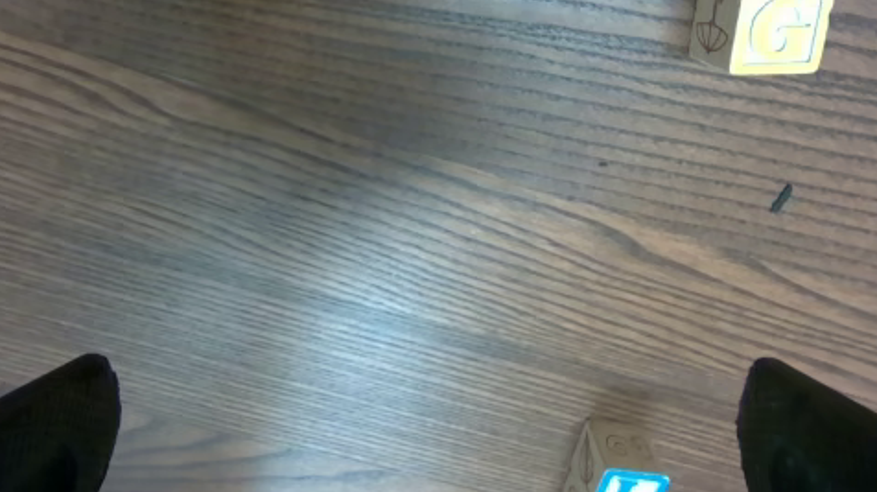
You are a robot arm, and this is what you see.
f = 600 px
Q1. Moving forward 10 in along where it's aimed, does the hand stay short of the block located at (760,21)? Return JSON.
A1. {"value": false}

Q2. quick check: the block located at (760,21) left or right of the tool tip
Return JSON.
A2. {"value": "right"}

